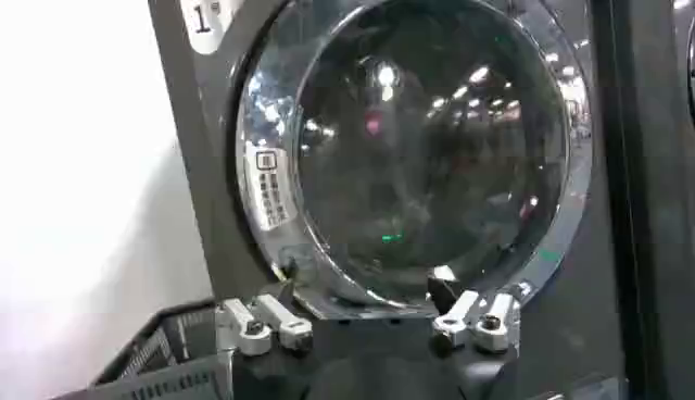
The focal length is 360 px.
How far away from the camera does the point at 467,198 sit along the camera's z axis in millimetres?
588

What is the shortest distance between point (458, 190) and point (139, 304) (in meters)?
1.15

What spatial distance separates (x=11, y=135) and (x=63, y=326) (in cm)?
63.1

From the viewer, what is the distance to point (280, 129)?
450 millimetres

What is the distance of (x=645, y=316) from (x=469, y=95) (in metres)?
0.49

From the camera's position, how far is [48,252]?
1.15 meters

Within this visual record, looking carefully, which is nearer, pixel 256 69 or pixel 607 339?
pixel 256 69

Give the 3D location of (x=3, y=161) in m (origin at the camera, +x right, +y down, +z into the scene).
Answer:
(-1.075, -0.135, 1.112)

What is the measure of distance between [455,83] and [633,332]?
52.9cm

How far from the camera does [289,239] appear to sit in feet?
1.52

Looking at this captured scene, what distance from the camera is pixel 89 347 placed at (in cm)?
119.2

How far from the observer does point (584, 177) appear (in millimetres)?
553

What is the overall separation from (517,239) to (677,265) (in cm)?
27.6

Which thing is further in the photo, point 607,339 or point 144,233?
point 144,233

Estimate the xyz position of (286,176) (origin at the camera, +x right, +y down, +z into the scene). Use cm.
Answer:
(-7.9, -3.6, 45.6)

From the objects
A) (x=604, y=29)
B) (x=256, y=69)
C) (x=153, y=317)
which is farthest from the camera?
(x=153, y=317)

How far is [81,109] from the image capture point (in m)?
1.15

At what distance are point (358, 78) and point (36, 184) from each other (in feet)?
3.93

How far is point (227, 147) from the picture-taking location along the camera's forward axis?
468 millimetres

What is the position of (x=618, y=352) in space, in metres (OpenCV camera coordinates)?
(0.472, 0.259, 0.622)

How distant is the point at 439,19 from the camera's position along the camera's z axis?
1.626 feet

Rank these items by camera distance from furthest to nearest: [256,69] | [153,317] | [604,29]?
[153,317] > [604,29] > [256,69]
